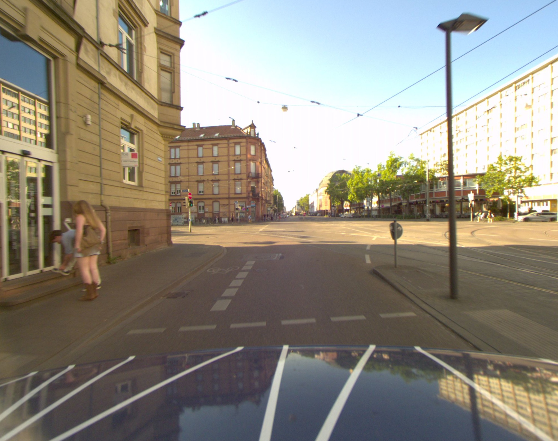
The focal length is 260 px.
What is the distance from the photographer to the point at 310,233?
941 inches

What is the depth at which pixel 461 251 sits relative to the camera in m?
12.5

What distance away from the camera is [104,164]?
7986 mm

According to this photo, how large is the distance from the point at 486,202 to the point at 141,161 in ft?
176

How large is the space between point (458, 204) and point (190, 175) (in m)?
51.0

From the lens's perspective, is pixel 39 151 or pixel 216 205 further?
pixel 216 205

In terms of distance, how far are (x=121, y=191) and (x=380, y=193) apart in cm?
5940

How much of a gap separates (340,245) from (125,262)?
1066 centimetres

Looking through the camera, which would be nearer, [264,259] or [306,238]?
[264,259]

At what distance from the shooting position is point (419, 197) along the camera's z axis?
47901mm

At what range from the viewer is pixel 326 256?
10.9m

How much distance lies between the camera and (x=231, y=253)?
36.9 feet

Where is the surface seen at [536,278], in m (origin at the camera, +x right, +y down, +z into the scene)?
(7.17, 1.62, 6.97)

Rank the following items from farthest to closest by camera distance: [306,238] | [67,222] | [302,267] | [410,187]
[410,187] > [306,238] > [302,267] > [67,222]

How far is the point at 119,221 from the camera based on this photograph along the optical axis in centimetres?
857

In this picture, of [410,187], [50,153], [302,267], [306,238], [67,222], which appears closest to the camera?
[67,222]

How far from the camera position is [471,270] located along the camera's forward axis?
7.90 m

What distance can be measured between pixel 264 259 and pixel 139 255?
461 centimetres

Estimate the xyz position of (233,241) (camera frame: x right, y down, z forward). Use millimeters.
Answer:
(-2702, 1240, 15422)

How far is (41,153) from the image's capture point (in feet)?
17.2

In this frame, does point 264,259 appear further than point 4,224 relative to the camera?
Yes

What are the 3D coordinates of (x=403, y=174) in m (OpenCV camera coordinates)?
(24.97, -9.16, 50.51)

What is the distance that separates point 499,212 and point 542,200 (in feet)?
74.3
